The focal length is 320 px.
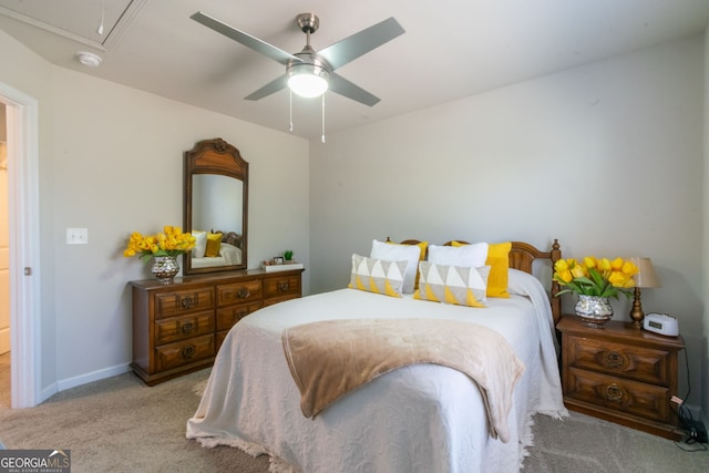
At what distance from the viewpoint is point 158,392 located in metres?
2.43

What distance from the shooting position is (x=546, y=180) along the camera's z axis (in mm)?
2559

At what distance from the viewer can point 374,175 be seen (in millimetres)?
3670

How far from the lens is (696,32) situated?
6.63 ft

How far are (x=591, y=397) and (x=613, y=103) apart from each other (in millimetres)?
2065

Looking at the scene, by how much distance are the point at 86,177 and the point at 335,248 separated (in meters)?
2.52

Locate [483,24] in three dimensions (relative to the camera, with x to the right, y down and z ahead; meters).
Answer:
(0.78, -1.28, 1.90)

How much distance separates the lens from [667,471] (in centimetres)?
159

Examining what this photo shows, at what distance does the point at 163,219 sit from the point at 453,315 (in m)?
2.73

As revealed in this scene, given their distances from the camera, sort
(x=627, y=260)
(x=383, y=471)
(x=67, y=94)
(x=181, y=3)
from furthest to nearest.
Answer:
(x=67, y=94)
(x=627, y=260)
(x=181, y=3)
(x=383, y=471)

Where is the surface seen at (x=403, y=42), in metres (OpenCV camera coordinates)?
(0.33, -1.28, 2.09)

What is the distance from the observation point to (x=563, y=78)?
2480 millimetres

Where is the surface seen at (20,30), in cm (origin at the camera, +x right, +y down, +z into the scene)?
(-206, -127, 195)

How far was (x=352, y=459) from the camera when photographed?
1303 millimetres

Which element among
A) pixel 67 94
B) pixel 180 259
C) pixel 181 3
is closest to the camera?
pixel 181 3

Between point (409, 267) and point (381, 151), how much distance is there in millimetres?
1548

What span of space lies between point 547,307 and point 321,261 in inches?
104

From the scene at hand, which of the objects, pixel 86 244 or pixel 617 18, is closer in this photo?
pixel 617 18

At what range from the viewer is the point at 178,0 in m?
1.72

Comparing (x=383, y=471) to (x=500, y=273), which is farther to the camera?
(x=500, y=273)

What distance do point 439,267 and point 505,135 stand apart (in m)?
1.40

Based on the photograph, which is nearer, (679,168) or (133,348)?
(679,168)

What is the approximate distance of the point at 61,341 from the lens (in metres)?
2.47
